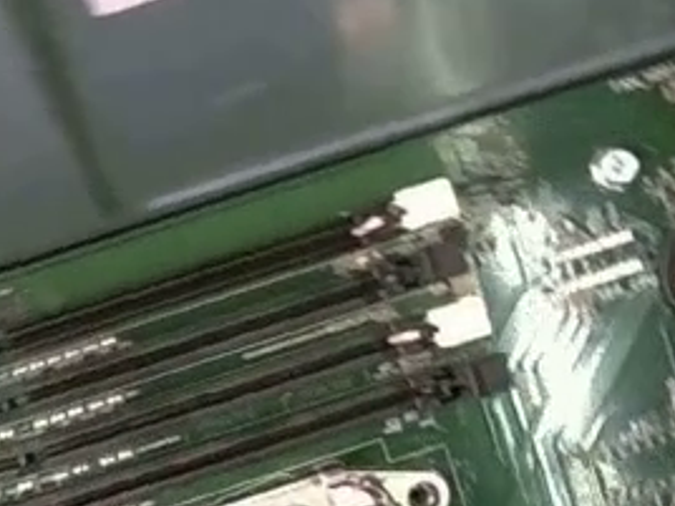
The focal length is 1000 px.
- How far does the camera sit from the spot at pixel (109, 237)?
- 18.3 centimetres
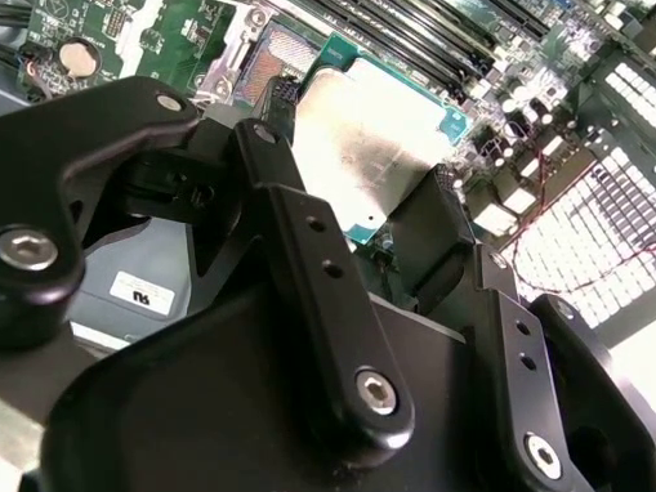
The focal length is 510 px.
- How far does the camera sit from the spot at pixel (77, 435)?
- 5.4 centimetres
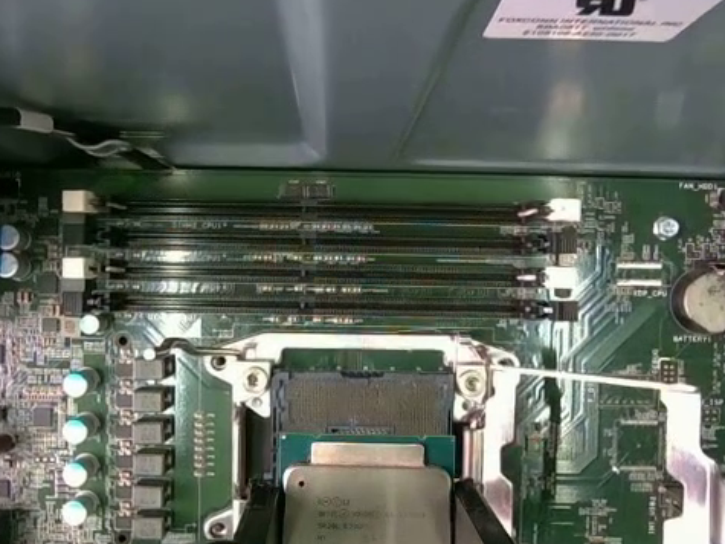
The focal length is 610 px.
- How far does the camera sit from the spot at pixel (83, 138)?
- 17.3 centimetres
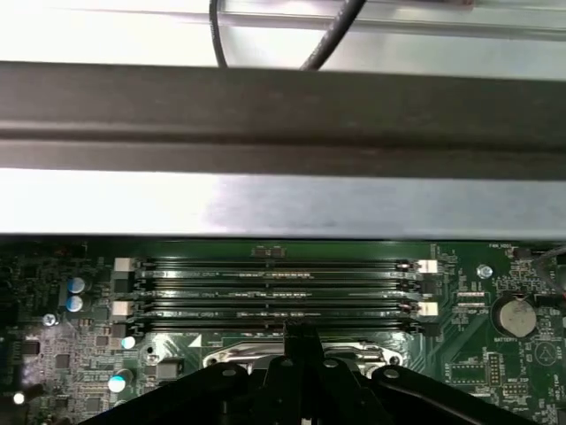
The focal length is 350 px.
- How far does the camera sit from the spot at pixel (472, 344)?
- 18.9 centimetres
